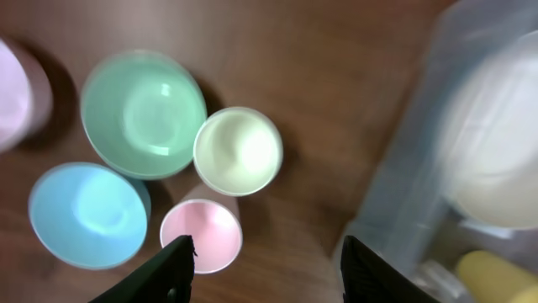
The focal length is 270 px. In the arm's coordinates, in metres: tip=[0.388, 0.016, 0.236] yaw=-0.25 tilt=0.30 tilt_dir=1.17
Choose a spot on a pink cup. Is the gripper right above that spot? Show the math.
Pink cup: pixel (203, 218)
Where the gripper would land: (259, 150)
Gap right in the image ~ -0.070 m
Gap up in the image ~ -0.087 m
Image right, in the arm's axes = (cos(yaw), sin(yaw)) = (cos(-0.25), sin(-0.25)) = (0.969, -0.247)
Image up, in the arm's axes = (-sin(yaw), cos(yaw)) = (0.247, 0.969)
Move = gap right * image right + gap up * image up = -0.070 * (0.969, -0.247) + (-0.087) * (0.247, 0.969) = (-0.089, -0.067) m
New position = tip + move = (0.388, 0.016) + (-0.089, -0.067) = (0.299, -0.051) m
Distance to move = sqrt((-0.089)**2 + (-0.067)**2) = 0.111 m
Lined up (within 0.02 m)? 0.111 >= 0.02, so no
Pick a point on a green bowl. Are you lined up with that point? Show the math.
Green bowl: pixel (143, 108)
Where the gripper would land: (259, 150)
Gap right in the image ~ -0.134 m
Gap up in the image ~ 0.047 m
Image right, in the arm's axes = (cos(yaw), sin(yaw)) = (cos(-0.25), sin(-0.25)) = (0.969, -0.247)
Image up, in the arm's axes = (-sin(yaw), cos(yaw)) = (0.247, 0.969)
Move = gap right * image right + gap up * image up = -0.134 * (0.969, -0.247) + 0.047 * (0.247, 0.969) = (-0.118, 0.079) m
New position = tip + move = (0.388, 0.016) + (-0.118, 0.079) = (0.270, 0.095) m
Distance to move = sqrt((-0.118)**2 + 0.079**2) = 0.142 m
Lined up (within 0.02 m)? 0.142 >= 0.02, so no
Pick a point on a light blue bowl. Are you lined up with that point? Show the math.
Light blue bowl: pixel (90, 207)
Where the gripper would land: (259, 150)
Gap right in the image ~ -0.208 m
Gap up in the image ~ -0.075 m
Image right, in the arm's axes = (cos(yaw), sin(yaw)) = (cos(-0.25), sin(-0.25)) = (0.969, -0.247)
Image up, in the arm's axes = (-sin(yaw), cos(yaw)) = (0.247, 0.969)
Move = gap right * image right + gap up * image up = -0.208 * (0.969, -0.247) + (-0.075) * (0.247, 0.969) = (-0.220, -0.021) m
New position = tip + move = (0.388, 0.016) + (-0.220, -0.021) = (0.168, -0.005) m
Distance to move = sqrt((-0.220)**2 + (-0.021)**2) = 0.221 m
Lined up (within 0.02 m)? 0.221 >= 0.02, so no
